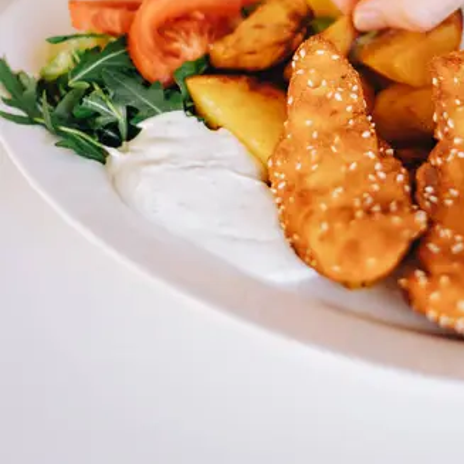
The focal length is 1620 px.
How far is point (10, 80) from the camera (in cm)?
65.5
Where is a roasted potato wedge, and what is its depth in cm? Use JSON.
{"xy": [410, 51], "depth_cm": 66.7}
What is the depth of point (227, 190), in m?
0.610
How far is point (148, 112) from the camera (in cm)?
64.6
